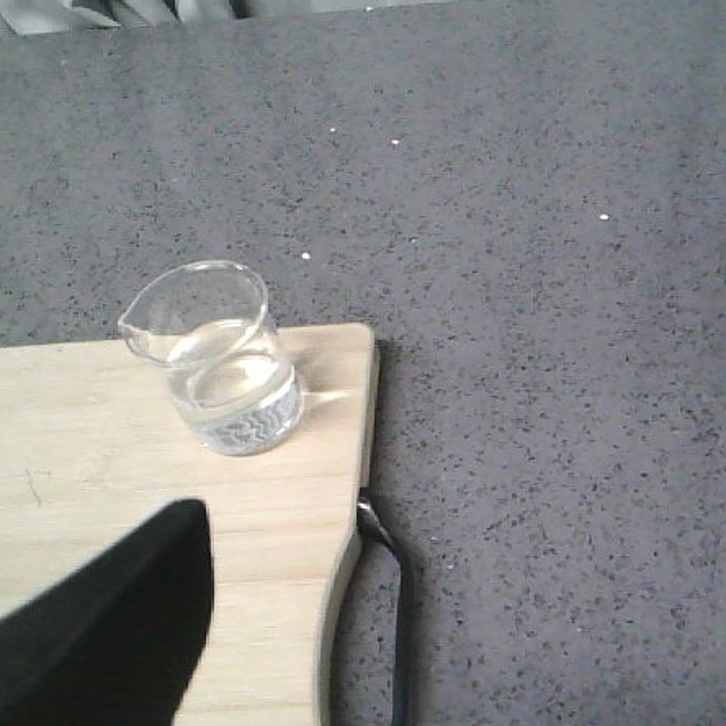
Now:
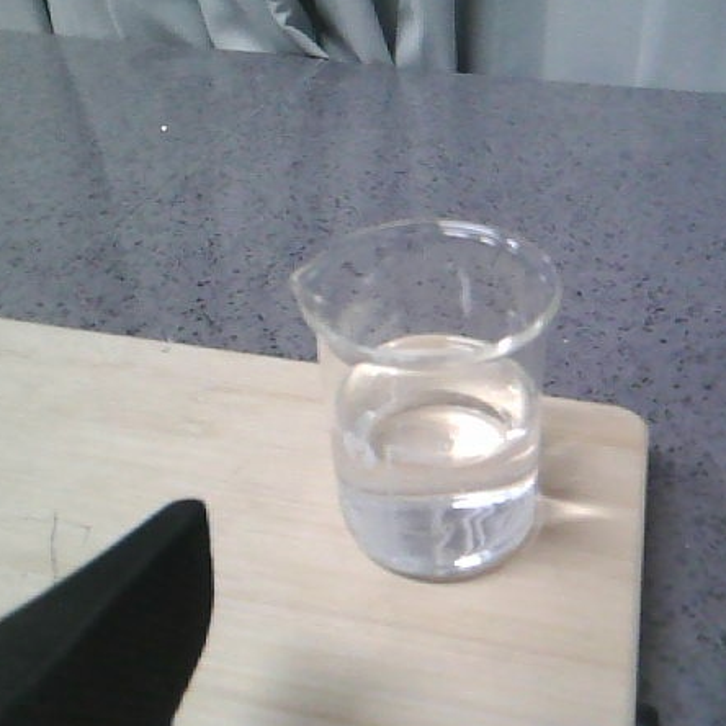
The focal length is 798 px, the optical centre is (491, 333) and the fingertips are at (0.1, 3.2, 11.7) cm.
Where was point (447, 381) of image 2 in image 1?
[228, 349]
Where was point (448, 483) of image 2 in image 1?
[245, 404]
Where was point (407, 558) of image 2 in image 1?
[233, 447]
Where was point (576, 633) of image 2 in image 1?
[327, 462]
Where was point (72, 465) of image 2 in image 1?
[27, 439]
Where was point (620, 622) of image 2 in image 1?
[350, 451]
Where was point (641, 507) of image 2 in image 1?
[366, 385]
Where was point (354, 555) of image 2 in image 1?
[204, 452]
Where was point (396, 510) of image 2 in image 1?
[219, 426]
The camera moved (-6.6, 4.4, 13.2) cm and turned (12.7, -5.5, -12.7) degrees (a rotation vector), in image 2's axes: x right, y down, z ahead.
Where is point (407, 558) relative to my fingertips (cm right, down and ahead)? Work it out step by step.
Same point in image 1: (233, 447)
Lens distortion: small
With the camera's turn undone = (233, 447) rotated by (-12.7, 5.5, 12.7) degrees = (266, 575)
Shift in x = 266 - 407 = -141 px
Pixels from centre = 266 - 491 = -225 px
Depth = (focal length * move right - pixels from centre * move ahead) / shift = (798 * (-6.6) - (-225) * 13.2) / (-141) = (-5266.8 - (-2970)) / (-141) = -2296.8 / (-141) = 16.3 cm
Right of the camera = (x - centre x) * depth / focal length = (407 - 491) * 16.3 / 798 = -1.7 cm
Down from the camera = (y - centre y) * depth / focal length = (558 - 333) * 16.3 / 798 = 4.6 cm
From the fingertips = (right, down, depth) - fingertips = (-1.7, 4.6, 16.3) - (0.1, 3.2, 11.7) = (-1.8, 1.4, 4.6) cm
Is that point where the fingertips would close? no
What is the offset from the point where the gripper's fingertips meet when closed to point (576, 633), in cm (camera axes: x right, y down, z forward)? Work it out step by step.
Same point in image 1: (327, 462)
Lens distortion: small
With the camera's turn undone = (327, 462) rotated by (-12.7, 5.5, 12.7) degrees = (353, 615)
Shift in x = 353 - 576 = -223 px
Pixels from centre = 353 - 491 = -138 px
Depth = (focal length * move right - pixels from centre * move ahead) / shift = (798 * (-6.6) - (-138) * 13.2) / (-223) = (-5266.8 - (-1821.6)) / (-223) = -3445.2 / (-223) = 15.4 cm
Right of the camera = (x - centre x) * depth / focal length = (576 - 491) * 15.4 / 798 = 1.6 cm
Down from the camera = (y - centre y) * depth / focal length = (633 - 333) * 15.4 / 798 = 5.8 cm
From the fingertips = (right, down, depth) - fingertips = (1.6, 5.8, 15.4) - (0.1, 3.2, 11.7) = (1.5, 2.6, 3.7) cm
Is that point where the fingertips would close? no
